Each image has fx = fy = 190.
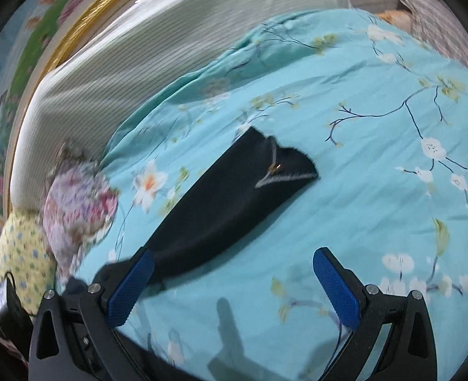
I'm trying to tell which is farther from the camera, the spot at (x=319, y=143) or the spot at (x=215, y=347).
Between the spot at (x=319, y=143) and the spot at (x=215, y=347), the greater distance from the camera belongs to the spot at (x=319, y=143).
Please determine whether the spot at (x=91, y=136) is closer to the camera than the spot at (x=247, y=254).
no
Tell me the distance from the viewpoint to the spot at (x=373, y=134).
The spot at (x=373, y=134) appears at a camera distance of 0.142 m.
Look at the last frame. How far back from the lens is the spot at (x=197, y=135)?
The spot at (x=197, y=135) lies at roughly 0.312 m from the camera.
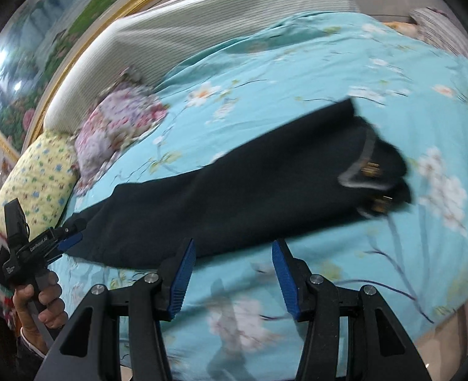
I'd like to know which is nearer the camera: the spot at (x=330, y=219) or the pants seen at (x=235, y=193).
Of the spot at (x=330, y=219) and the pants seen at (x=235, y=193), the shallower in depth is the spot at (x=330, y=219).
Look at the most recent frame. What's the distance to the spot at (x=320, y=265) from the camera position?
In camera coordinates, the spot at (x=320, y=265) has a depth of 0.116 m.
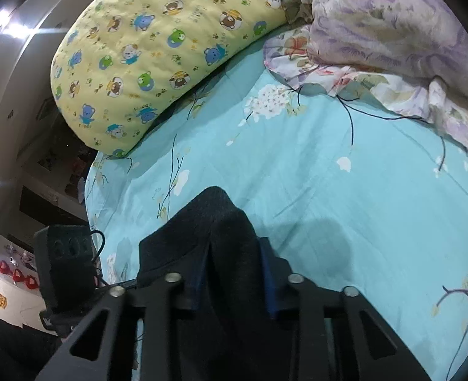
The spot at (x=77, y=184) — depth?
From the lens, the spot at (x=77, y=184) is about 3.007 m away.
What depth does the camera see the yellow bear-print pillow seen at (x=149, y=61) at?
The yellow bear-print pillow seen at (x=149, y=61) lies at roughly 0.198 m from the camera.
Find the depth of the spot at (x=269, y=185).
In this image, the depth of the spot at (x=269, y=185) is roughly 0.148 m.
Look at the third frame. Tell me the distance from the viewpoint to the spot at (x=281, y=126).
The picture puts the spot at (x=281, y=126) at a depth of 0.162 m.
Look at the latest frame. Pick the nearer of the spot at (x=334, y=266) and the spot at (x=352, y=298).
Looking at the spot at (x=334, y=266) and the spot at (x=352, y=298), the camera sits closer to the spot at (x=352, y=298).
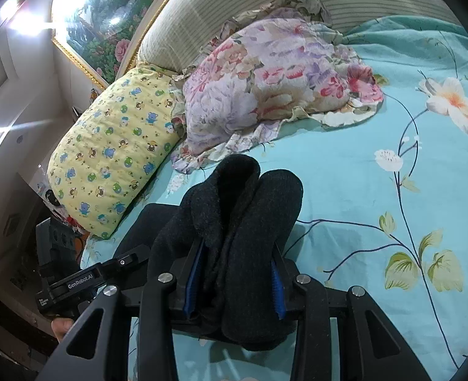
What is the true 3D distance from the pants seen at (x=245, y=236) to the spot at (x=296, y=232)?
A straight line from the pants seen at (x=245, y=236) to the spot at (x=296, y=232) would be 0.099 m long.
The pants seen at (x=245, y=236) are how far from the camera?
The depth at the pants seen at (x=245, y=236) is 0.102 m.
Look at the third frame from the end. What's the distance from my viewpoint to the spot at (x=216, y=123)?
The picture puts the spot at (x=216, y=123) at a depth of 0.330 m.
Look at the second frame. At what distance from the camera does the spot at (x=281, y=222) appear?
From the lens, the spot at (x=281, y=222) is about 0.145 m away.
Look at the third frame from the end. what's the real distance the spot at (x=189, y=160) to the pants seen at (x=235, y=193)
The segment joining the spot at (x=189, y=160) and the pants seen at (x=235, y=193) has a length of 0.144 m.
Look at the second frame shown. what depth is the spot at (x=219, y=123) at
The range from the camera to the spot at (x=219, y=123) is 0.323 m.
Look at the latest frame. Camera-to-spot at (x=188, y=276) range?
Measured from the camera, the spot at (x=188, y=276) is 0.081 m away.
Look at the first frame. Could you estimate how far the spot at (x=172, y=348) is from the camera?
As far as I can tell, the spot at (x=172, y=348) is 0.151 m from the camera.
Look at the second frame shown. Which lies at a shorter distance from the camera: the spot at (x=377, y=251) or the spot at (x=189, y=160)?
From the camera's viewpoint, the closer of the spot at (x=377, y=251) and the spot at (x=189, y=160) is the spot at (x=377, y=251).
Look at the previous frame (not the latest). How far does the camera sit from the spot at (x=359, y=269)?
In camera coordinates, the spot at (x=359, y=269) has a depth of 0.086 m.
